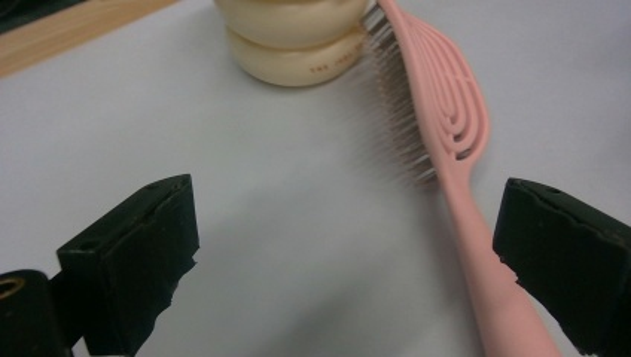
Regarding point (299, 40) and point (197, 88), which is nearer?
point (299, 40)

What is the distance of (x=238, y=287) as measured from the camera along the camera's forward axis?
0.543ft

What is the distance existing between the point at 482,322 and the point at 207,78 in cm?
22.7

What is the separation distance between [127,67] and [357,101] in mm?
179

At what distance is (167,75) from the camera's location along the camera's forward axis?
9.49 inches

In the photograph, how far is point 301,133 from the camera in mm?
211

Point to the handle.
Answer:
(490, 296)

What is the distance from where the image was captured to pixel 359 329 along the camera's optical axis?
15.5 centimetres

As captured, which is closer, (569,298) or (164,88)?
(569,298)

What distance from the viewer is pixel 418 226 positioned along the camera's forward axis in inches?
7.03

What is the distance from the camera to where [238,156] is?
0.669 ft

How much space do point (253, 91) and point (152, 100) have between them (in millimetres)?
72

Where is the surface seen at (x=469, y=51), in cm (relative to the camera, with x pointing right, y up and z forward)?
(11.6, 9.7, 24.3)

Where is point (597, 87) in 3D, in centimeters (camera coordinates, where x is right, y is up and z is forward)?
(19.6, 6.4, 22.3)

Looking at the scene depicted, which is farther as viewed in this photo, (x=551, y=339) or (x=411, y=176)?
(x=411, y=176)

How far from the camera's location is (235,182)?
195mm

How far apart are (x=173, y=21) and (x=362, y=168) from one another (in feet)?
0.688

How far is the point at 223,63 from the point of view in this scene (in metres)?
0.245
